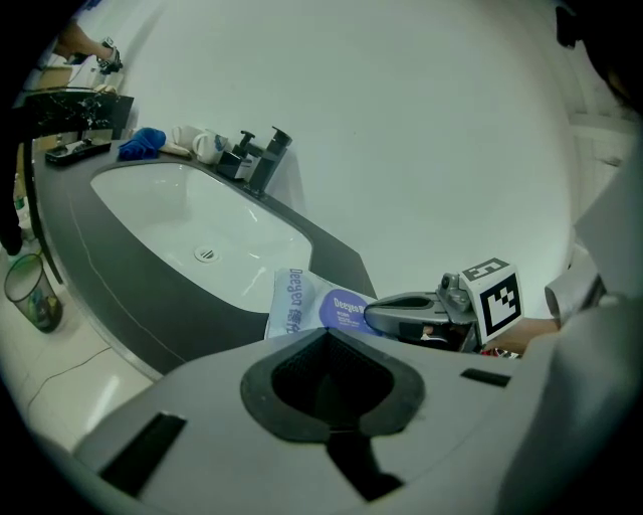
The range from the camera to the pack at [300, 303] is 6.2 in.
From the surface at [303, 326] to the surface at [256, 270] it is 10.6 in.
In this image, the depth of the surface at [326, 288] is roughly 7.9 in.
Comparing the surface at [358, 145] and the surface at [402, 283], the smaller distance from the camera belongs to the surface at [358, 145].
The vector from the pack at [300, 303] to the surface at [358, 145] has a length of 17.4 in.
